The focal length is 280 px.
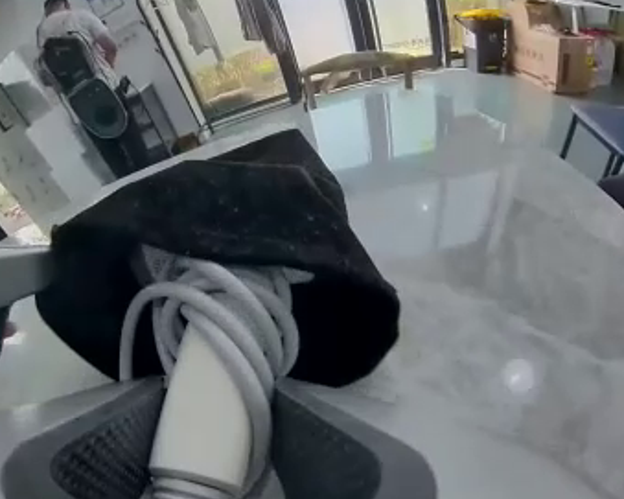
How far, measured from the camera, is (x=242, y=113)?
8.429ft

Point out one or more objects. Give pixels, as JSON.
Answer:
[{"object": "hair dryer", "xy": [205, 400]}, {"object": "cord", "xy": [177, 291]}]

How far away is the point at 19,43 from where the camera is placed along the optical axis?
1.259 m

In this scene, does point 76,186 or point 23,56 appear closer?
point 23,56

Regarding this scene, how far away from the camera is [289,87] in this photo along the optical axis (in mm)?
2456

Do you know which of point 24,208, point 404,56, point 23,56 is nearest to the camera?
point 404,56

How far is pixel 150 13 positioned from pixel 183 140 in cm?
121.0

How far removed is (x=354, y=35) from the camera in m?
2.296

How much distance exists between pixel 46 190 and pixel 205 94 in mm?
1963

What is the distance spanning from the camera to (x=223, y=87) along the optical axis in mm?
2351

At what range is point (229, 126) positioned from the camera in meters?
2.548

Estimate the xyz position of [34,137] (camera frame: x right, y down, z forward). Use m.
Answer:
(-2.438, -1.076, 1.594)

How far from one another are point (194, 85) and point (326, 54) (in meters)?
1.296

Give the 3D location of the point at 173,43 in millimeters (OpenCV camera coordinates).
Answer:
(-1103, -1877, 1926)

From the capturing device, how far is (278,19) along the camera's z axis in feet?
6.795

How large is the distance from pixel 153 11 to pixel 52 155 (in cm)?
162.1

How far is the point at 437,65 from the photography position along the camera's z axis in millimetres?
2565

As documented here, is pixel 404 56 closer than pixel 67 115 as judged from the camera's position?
Yes
